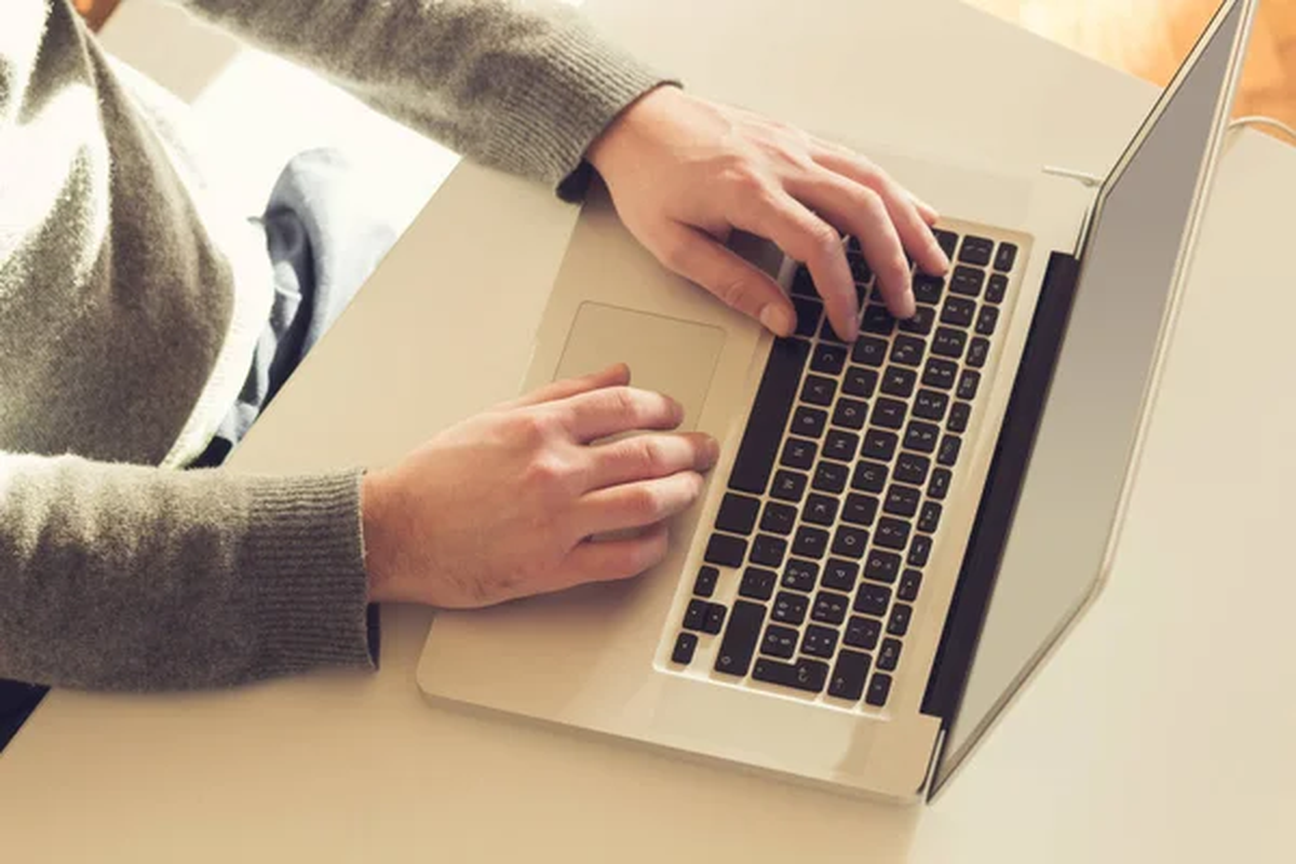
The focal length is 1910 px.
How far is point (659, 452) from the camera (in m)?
0.990
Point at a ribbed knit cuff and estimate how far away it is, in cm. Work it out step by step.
Position in the image: (309, 575)
Edge pixels: (303, 478), (316, 666)
Size in pixels = √((316 - 303)² + (666 - 478)²) = 188 px
Real size ≈ 9.6 cm
Depth = focal length · real size / size in pixels = 1910 · 9.6 / 188 = 97.5 cm
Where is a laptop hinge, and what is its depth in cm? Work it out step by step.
Position in the image: (1001, 491)
Edge pixels: (936, 716), (1070, 258)
Size in pixels = √((1070 - 936)² + (716 - 258)²) = 477 px
Real size ≈ 24.6 cm
Depth = focal length · real size / size in pixels = 1910 · 24.6 / 477 = 98.5 cm
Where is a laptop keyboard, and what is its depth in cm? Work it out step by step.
Position in the image: (845, 482)
Edge pixels: (759, 681), (953, 236)
Size in pixels = √((953 - 759)² + (681 - 236)²) = 485 px
Real size ≈ 25.3 cm
Depth = focal length · real size / size in pixels = 1910 · 25.3 / 485 = 99.6 cm
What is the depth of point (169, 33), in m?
1.303
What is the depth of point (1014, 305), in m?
1.041
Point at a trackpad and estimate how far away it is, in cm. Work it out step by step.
Position in the image: (646, 353)
Edge pixels: (571, 331), (713, 372)
Size in pixels = √((713 - 571)² + (372 - 331)²) = 148 px
Real size ≈ 8.2 cm
Depth = focal length · real size / size in pixels = 1910 · 8.2 / 148 = 105.8 cm
